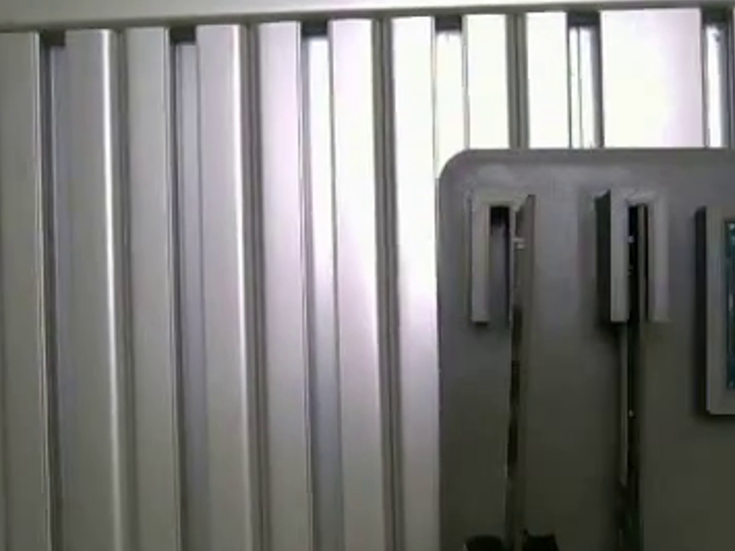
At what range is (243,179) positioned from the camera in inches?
9.86

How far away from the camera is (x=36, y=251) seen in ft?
0.844

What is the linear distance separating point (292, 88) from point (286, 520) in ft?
0.425

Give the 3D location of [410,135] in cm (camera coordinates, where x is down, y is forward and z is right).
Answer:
(-4.1, 24.5, 1.3)

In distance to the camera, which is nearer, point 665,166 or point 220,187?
point 665,166

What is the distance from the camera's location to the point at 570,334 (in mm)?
228

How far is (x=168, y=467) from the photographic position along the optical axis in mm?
248

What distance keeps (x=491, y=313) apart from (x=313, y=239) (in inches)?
2.31

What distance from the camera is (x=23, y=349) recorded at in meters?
0.256

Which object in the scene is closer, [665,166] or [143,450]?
[665,166]

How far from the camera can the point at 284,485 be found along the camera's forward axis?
0.243 metres

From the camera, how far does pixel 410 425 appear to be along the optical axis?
0.785 ft

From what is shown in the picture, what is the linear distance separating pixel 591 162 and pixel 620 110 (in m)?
0.020

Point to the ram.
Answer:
[514, 415]

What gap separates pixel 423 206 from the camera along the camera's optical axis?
24.3cm

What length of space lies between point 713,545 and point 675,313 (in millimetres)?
67

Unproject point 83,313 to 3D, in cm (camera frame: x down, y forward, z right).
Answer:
(1.2, 25.4, -8.5)
